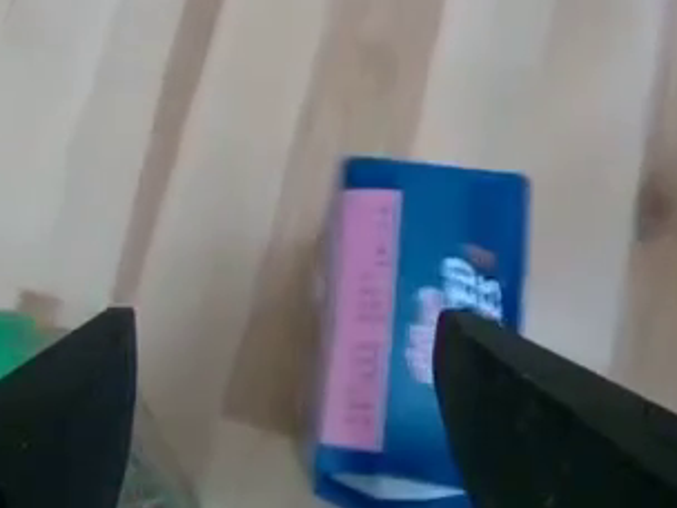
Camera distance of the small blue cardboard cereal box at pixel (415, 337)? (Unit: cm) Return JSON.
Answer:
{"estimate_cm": 15.1}
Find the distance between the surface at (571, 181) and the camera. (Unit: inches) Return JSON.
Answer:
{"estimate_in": 11.7}
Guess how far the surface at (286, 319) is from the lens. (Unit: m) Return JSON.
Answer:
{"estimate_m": 0.276}
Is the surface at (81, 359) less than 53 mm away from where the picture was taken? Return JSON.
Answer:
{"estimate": false}
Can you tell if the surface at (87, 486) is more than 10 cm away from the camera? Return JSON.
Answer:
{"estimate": false}
